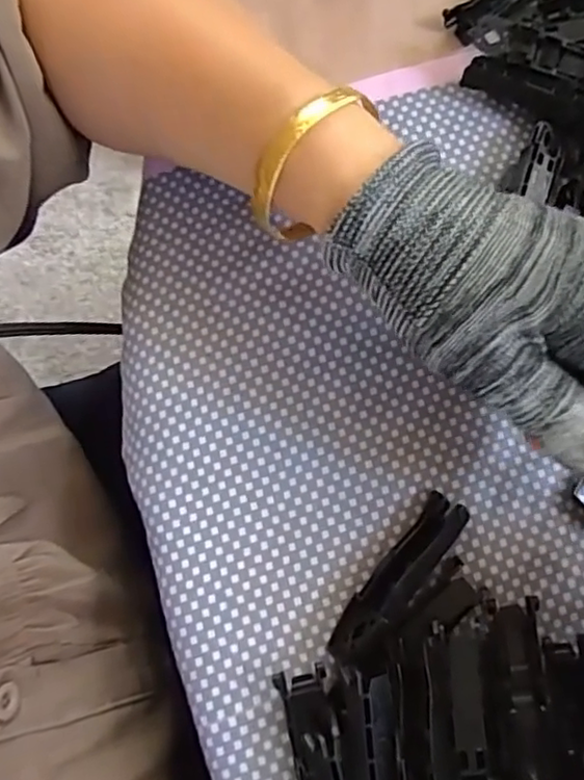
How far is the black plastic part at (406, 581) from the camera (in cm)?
23.5
